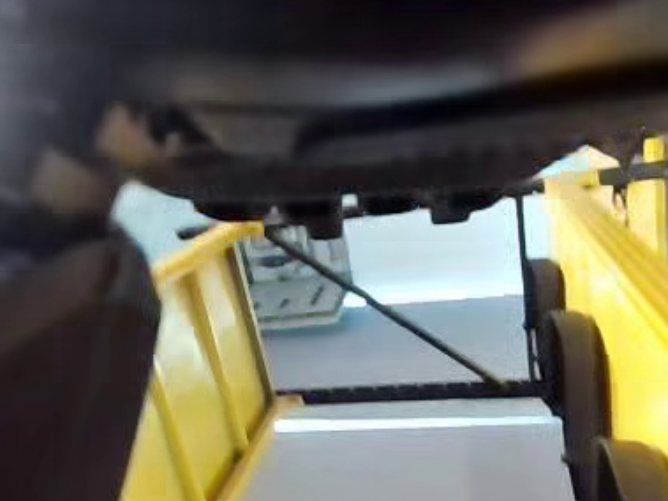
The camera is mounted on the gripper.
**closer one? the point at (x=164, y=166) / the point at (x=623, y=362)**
The point at (x=164, y=166).

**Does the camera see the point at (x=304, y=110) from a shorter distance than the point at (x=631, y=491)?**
Yep.

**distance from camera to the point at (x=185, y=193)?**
70 mm.

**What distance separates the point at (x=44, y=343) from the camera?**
52 mm.

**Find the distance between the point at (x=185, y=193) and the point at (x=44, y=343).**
27 mm.

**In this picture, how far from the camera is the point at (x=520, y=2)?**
53 mm.

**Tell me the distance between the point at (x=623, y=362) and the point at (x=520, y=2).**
543 mm.

